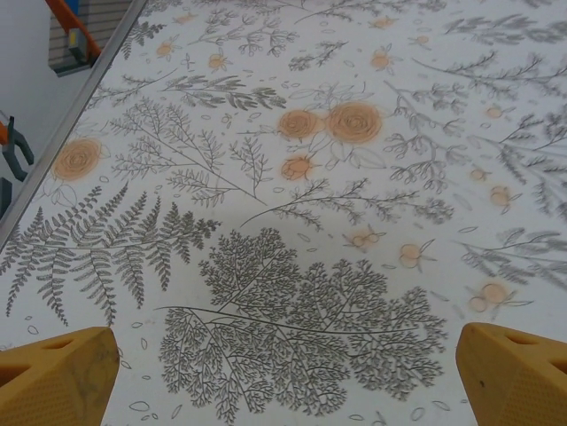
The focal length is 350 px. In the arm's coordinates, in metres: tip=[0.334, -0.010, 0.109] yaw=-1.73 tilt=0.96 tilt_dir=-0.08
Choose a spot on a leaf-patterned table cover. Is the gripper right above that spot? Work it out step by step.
Leaf-patterned table cover: at (292, 190)
Where the gripper would land: (310, 375)
Gap right in the image: about -0.006 m
Gap up in the image: about 0.114 m
Image right, in the arm's axes = (cos(yaw), sin(yaw)) = (cos(-1.73), sin(-1.73)) = (-0.159, -0.987)
Image up, in the arm's axes = (-sin(yaw), cos(yaw)) = (0.987, -0.159)
Move = gap right * image right + gap up * image up = -0.006 * (-0.159, -0.987) + 0.114 * (0.987, -0.159) = (0.113, -0.012) m
Goal = tip + move = (0.334, -0.010) + (0.113, -0.012) = (0.447, -0.022) m
Length of the move = sqrt(0.113^2 + (-0.012)^2) = 0.114 m
Lined up (within 0.02 m)? 0.114 >= 0.02, so no
